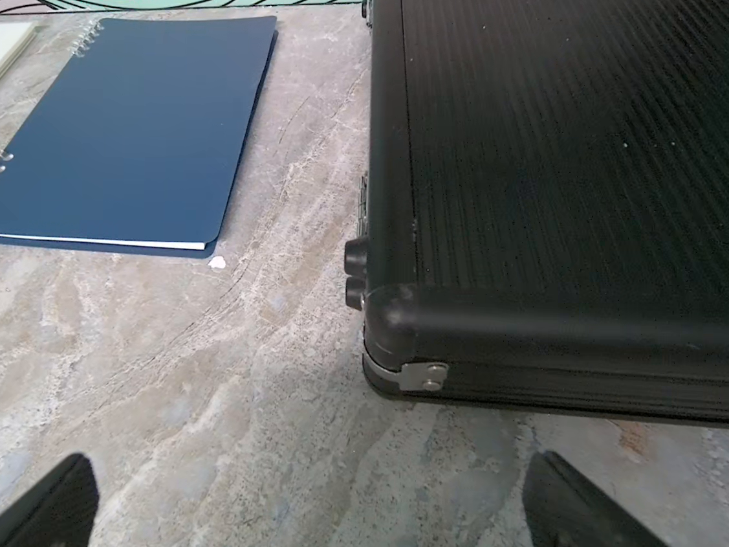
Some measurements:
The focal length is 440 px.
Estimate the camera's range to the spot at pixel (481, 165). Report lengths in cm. Roughly 17.5 cm.
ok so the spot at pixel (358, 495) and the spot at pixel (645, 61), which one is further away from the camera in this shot My answer is the spot at pixel (645, 61).
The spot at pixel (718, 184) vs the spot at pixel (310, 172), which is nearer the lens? Pretty sure it's the spot at pixel (718, 184).
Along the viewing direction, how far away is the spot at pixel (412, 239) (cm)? About 15.4 cm from the camera.
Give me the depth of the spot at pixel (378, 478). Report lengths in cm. Around 17.5 cm.
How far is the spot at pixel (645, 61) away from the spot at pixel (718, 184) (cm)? About 7.0 cm apart.
